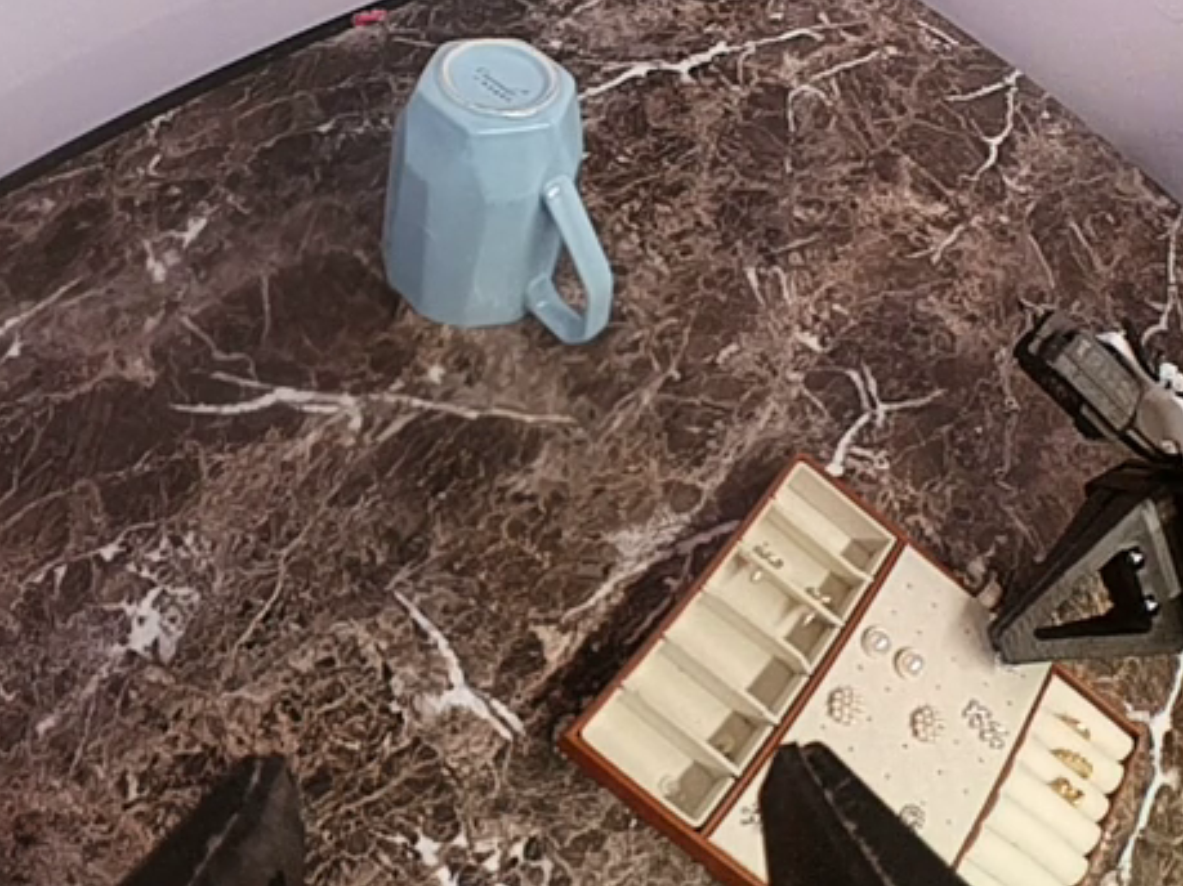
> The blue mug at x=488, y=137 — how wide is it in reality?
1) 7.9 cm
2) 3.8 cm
1) 7.9 cm
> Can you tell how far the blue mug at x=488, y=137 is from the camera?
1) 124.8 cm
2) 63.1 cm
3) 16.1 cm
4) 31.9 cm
4) 31.9 cm
